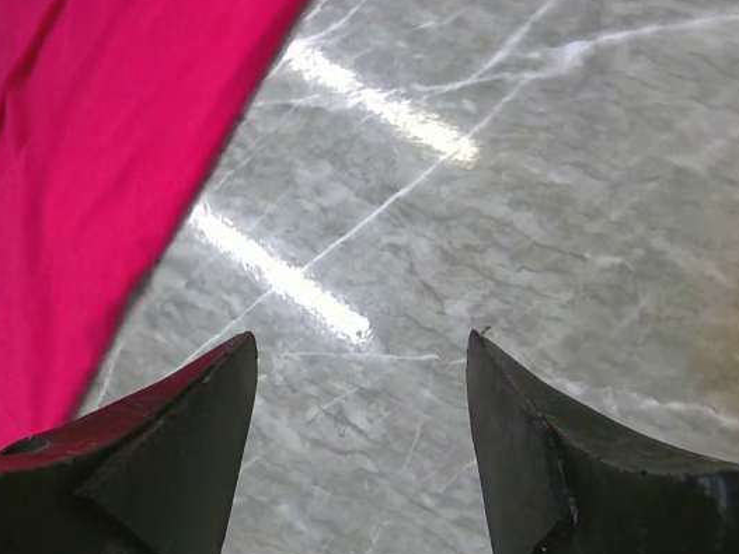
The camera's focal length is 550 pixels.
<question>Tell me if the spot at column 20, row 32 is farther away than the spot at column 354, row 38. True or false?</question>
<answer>true</answer>
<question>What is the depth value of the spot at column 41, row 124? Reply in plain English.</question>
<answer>It's 14.8 in away.</answer>
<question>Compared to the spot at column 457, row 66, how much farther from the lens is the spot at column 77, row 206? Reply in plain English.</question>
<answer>3.2 in farther.</answer>
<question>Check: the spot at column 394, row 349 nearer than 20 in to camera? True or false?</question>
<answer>true</answer>
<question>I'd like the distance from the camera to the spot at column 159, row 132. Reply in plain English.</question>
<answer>13.6 in or so.</answer>
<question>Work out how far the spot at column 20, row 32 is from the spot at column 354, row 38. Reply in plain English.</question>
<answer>About 9.6 in apart.</answer>
